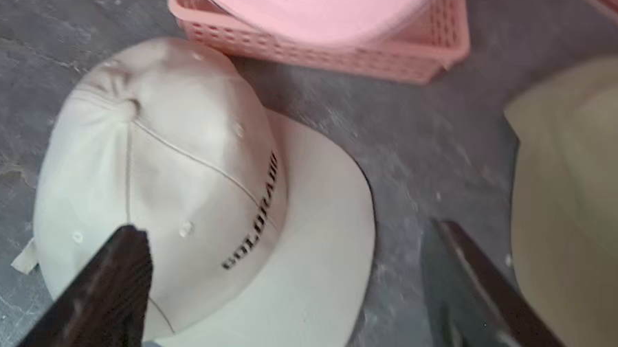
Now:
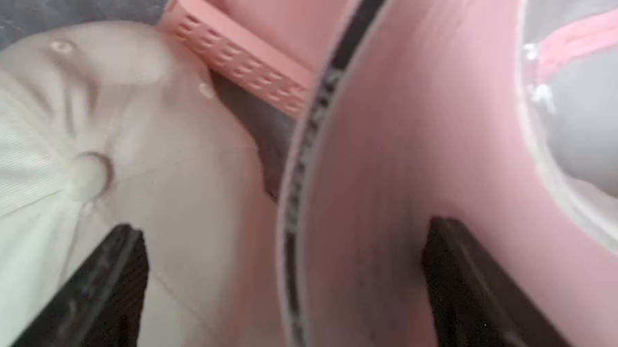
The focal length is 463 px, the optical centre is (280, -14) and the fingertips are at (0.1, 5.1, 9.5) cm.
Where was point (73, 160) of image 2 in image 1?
[119, 106]
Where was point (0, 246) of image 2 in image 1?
[95, 154]
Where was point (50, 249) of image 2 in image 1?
[118, 148]
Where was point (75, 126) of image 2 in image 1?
[118, 92]
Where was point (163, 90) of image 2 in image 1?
[164, 61]
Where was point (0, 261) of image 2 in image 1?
[97, 160]
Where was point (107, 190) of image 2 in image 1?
[139, 114]
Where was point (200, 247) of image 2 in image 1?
[205, 133]
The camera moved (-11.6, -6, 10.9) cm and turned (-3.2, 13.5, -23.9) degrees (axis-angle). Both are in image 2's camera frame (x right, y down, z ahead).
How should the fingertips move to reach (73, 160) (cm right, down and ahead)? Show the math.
Match in image 1: (119, 106)
Lens distortion: small
With the camera's turn undone = (119, 106) rotated by (3.2, -13.5, 23.9) degrees = (-47, -15)
Disparity in y = -15 - 160 = -175 px
Pixels from centre = -15 - (-14) = -1 px
Depth = (focal length * move down - pixels from centre * move ahead) / disparity = (463 * (-6) - (-1) * 10.9) / (-175) = (-2778 - (-10.9)) / (-175) = -2767.1 / (-175) = 15.8 cm
Right of the camera: about -7.1 cm
Down from the camera: about 5.5 cm
Offset = (right, down, depth) - fingertips = (-7.1, 5.5, 15.8) - (0.1, 5.1, 9.5) = (-7.2, 0.4, 6.3) cm
Would closing now pinch that exact spot? no
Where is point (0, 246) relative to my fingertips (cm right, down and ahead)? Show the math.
Match in image 1: (95, 154)
Lens distortion: small
With the camera's turn undone = (95, 154) rotated by (3.2, -13.5, 23.9) degrees = (-98, 24)
Disparity in y = 24 - 246 = -222 px
Pixels from centre = 24 - (-14) = 38 px
Depth = (focal length * move down - pixels from centre * move ahead) / disparity = (463 * (-6) - 38 * 10.9) / (-222) = (-2778 - 414.2) / (-222) = -3192.2 / (-222) = 14.4 cm
Right of the camera: about -8.7 cm
Down from the camera: about 7.5 cm
Offset = (right, down, depth) - fingertips = (-8.7, 7.5, 14.4) - (0.1, 5.1, 9.5) = (-8.8, 2.4, 4.9) cm
Would closing now pinch that exact spot? no
